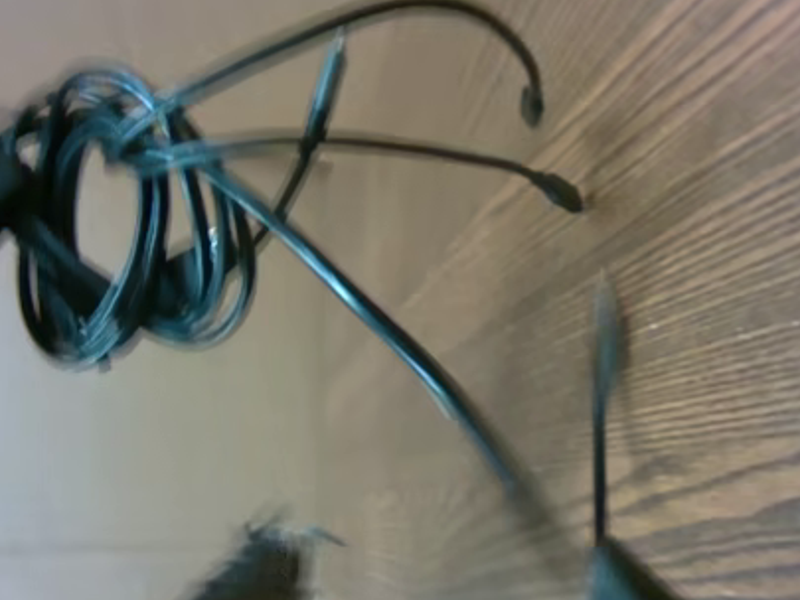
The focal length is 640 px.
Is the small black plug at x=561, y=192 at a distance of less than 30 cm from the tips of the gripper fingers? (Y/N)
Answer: Y
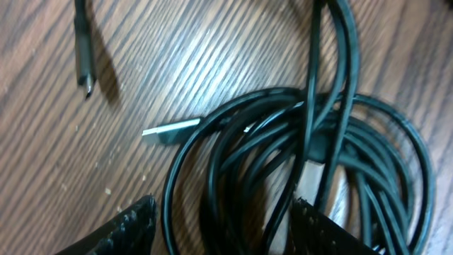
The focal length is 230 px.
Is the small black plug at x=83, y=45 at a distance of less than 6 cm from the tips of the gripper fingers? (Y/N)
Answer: N
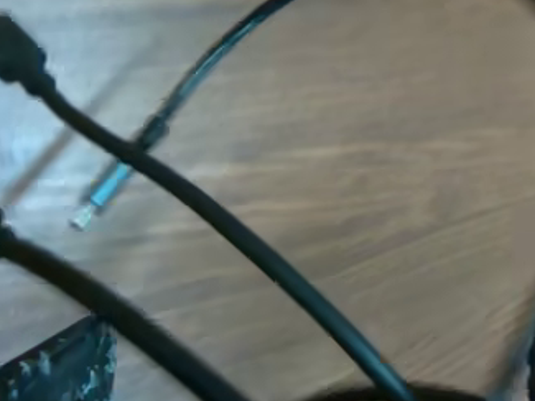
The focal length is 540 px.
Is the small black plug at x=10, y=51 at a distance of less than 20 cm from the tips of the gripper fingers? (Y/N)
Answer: N
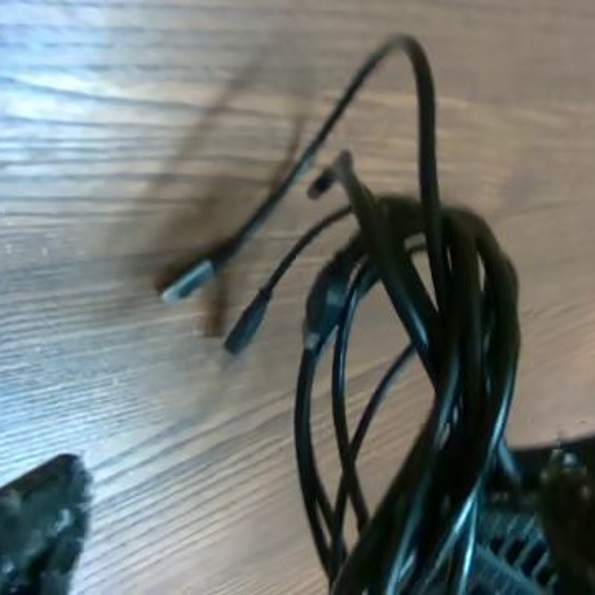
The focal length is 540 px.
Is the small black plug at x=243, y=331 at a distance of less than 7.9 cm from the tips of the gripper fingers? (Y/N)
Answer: N
